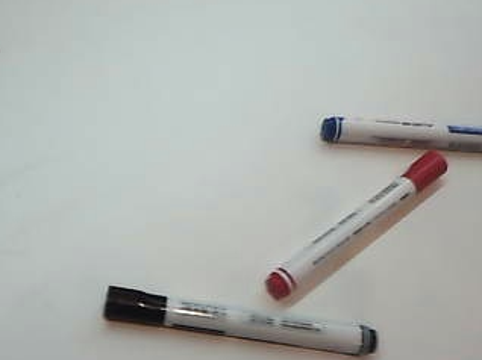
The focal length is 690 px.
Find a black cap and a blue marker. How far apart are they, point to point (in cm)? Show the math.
Black cap: at (128, 304), depth ~ 34.8 cm
Blue marker: at (394, 133), depth ~ 44.4 cm
Difference in the image plane ~ 18.4 cm
Depth difference = 44.4 - 34.8 = 9.6 cm
Straight-line distance = sqrt(difference in the image plane**2 + depth difference**2) = sqrt(18.4**2 + 9.6**2) = 20.8 cm
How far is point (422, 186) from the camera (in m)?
0.42
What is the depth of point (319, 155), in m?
0.43
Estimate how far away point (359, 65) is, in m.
0.48
